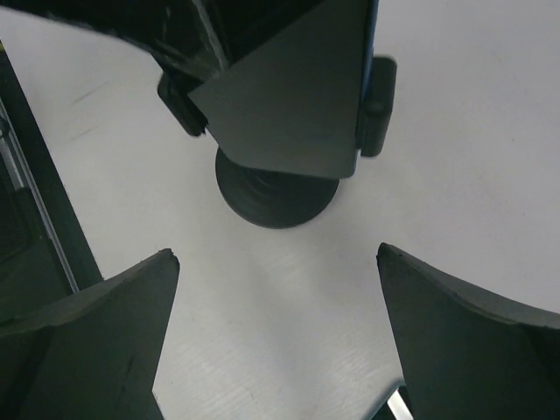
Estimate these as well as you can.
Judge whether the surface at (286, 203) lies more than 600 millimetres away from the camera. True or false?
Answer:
False.
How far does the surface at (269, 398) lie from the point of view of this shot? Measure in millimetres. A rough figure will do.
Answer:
Around 296 millimetres.
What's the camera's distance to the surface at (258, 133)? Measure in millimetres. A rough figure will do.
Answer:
Around 153 millimetres.
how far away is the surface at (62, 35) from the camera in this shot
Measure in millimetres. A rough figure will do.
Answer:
Around 395 millimetres.
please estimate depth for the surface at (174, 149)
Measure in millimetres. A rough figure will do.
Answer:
Around 351 millimetres.
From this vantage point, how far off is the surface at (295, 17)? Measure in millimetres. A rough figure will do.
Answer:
Around 91 millimetres.
